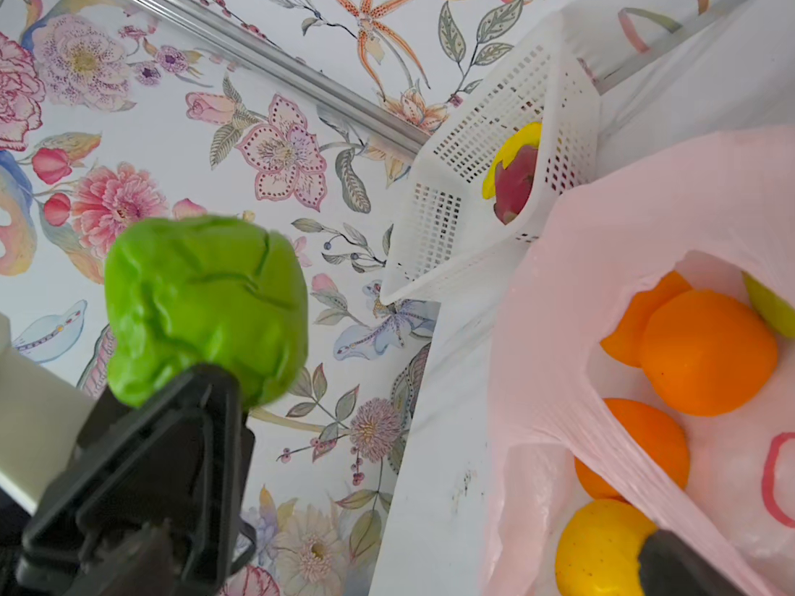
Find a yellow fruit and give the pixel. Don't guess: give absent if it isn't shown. (597, 568)
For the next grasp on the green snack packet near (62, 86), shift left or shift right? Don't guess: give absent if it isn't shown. absent
